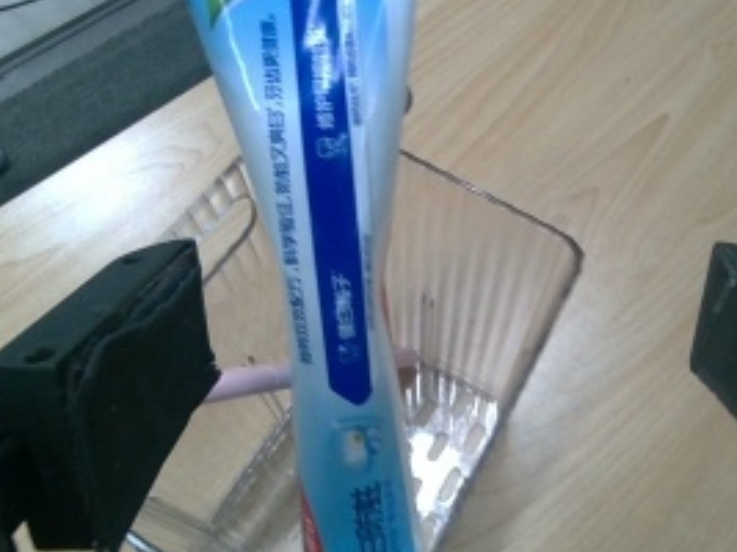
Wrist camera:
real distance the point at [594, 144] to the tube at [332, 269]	22.2 centimeters
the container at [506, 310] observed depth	17.8 centimeters
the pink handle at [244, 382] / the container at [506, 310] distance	7.8 centimeters
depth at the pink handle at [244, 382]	16.0 centimeters
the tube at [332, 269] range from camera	13.8 centimeters
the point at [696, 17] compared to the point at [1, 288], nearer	the point at [1, 288]
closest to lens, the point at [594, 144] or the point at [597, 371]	the point at [597, 371]
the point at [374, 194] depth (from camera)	14.0 centimeters
